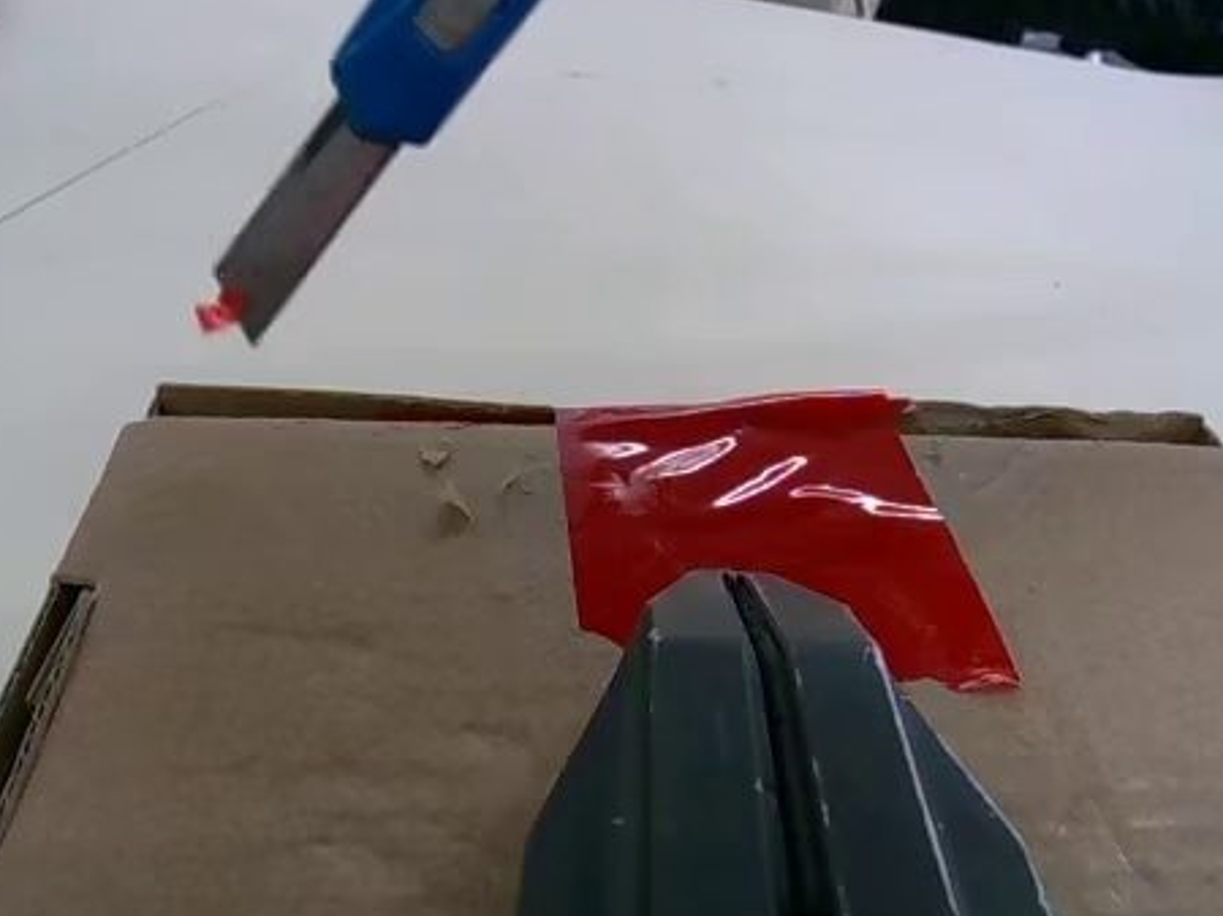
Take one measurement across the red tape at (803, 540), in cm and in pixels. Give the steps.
True size ≈ 4.6 cm
Endpoints: (569, 540), (952, 540)
Size in the image = 952 - 569 = 383 px
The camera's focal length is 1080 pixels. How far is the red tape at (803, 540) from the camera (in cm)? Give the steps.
Distance = focal length × true size / size in the image = 1080 × 4.6 / 383 = 13.0 cm
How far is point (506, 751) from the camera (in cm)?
9.9
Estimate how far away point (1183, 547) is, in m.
0.13
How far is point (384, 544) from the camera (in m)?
0.12
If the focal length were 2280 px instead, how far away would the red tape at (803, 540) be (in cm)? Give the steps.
Distance = focal length × true size / size in the image = 2280 × 4.6 / 383 = 27.4 cm
